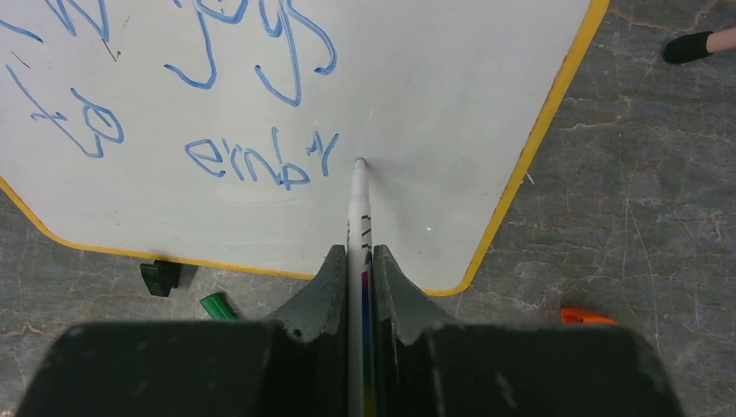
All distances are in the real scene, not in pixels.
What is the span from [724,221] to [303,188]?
12.73 inches

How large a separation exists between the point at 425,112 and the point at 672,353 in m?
0.286

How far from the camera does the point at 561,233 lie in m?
0.288

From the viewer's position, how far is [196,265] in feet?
0.947

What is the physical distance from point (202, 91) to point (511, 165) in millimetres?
146

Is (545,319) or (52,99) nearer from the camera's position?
(52,99)

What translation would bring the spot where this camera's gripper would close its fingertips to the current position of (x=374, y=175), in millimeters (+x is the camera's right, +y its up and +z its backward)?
(5, 35, -41)

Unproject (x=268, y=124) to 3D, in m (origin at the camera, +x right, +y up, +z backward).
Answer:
(-0.046, 0.040, -0.174)

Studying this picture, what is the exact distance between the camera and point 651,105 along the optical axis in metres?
0.291

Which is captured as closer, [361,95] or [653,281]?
[361,95]

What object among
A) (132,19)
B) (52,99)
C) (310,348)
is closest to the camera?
(310,348)

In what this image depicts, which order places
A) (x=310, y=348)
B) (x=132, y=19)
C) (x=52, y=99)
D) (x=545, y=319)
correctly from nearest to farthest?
(x=310, y=348) → (x=132, y=19) → (x=52, y=99) → (x=545, y=319)

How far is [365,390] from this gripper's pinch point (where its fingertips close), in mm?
63

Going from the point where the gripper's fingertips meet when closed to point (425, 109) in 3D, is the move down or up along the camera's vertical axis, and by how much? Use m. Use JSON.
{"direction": "up", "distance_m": 0.060}

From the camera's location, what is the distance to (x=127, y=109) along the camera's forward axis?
0.176 metres

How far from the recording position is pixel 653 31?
29.3 centimetres

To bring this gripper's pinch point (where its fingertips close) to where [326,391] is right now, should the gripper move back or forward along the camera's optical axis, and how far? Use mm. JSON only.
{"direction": "back", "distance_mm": 83}

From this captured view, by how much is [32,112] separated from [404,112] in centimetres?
18.2

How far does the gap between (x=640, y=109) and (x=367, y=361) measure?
0.312m

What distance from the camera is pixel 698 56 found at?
0.273m

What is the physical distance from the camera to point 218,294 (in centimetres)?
28.7

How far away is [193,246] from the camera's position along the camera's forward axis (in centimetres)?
25.4

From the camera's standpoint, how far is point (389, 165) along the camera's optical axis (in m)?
0.185

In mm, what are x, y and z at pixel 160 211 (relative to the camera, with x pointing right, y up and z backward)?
(-127, -1, -229)

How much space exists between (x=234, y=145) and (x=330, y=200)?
0.057 metres

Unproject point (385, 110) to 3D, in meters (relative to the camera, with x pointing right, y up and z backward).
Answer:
(0.008, 0.043, -0.163)

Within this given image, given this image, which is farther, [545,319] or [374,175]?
[545,319]
